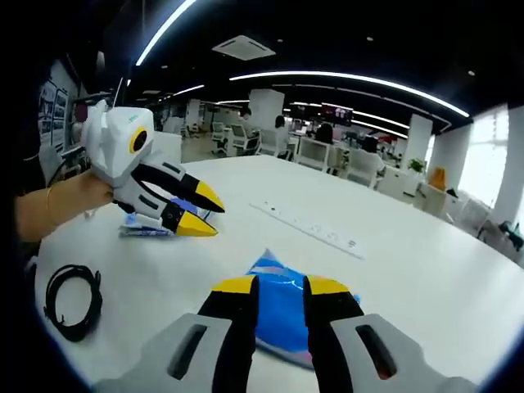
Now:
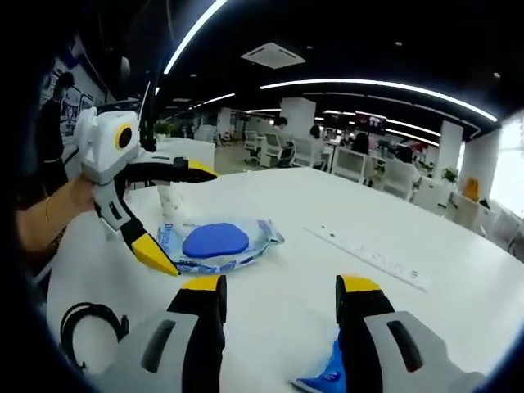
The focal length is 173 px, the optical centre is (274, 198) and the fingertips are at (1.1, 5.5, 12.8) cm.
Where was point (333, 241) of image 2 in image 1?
[272, 213]
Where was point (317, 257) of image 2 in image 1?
[255, 225]
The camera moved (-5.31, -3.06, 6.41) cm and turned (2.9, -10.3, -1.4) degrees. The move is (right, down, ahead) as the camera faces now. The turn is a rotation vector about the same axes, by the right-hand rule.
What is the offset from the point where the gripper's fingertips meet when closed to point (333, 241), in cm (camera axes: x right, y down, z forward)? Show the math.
In image 1: (272, 213)
Lens distortion: too large to triangulate
Depth: about 33.5 cm
Right of the camera: about 12.2 cm
Down from the camera: about 9.0 cm
Offset = (right, down, depth) - fingertips = (12.2, 9.0, 33.5) - (1.1, 5.5, 12.8) = (11.1, 3.5, 20.7) cm
Is that point where the fingertips would close? no
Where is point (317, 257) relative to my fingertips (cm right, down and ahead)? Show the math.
In image 1: (255, 225)
Lens distortion: too large to triangulate
Depth: about 28.5 cm
Right of the camera: about 7.5 cm
Down from the camera: about 10.3 cm
Offset = (right, down, depth) - fingertips = (7.5, 10.3, 28.5) - (1.1, 5.5, 12.8) = (6.4, 4.8, 15.7) cm
Is that point where the fingertips would close? no
